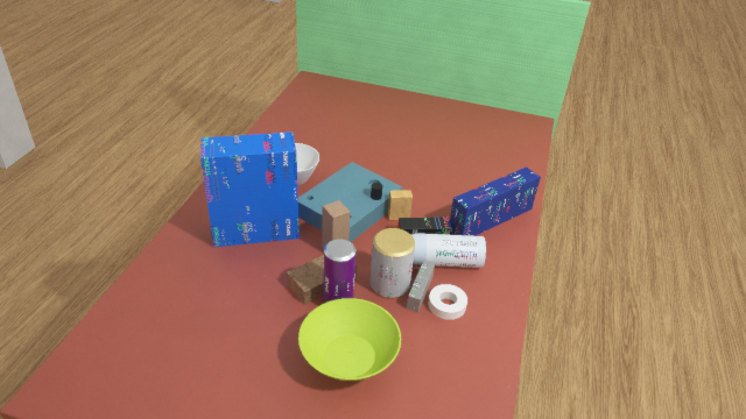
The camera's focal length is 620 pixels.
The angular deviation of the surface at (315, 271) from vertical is 90°.
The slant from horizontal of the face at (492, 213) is 90°.
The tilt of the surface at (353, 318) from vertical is 39°.
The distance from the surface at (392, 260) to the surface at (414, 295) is 7.9 cm.
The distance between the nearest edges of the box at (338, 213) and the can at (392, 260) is 7.7 cm.
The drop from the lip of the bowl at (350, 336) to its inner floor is 4.9 cm.
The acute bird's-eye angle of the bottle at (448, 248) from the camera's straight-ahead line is 88°.
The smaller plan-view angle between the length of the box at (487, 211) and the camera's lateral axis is 35°.
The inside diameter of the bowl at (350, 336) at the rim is 15.7 cm.
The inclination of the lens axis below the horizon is 39°.
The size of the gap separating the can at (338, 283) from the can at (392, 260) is 4.3 cm.
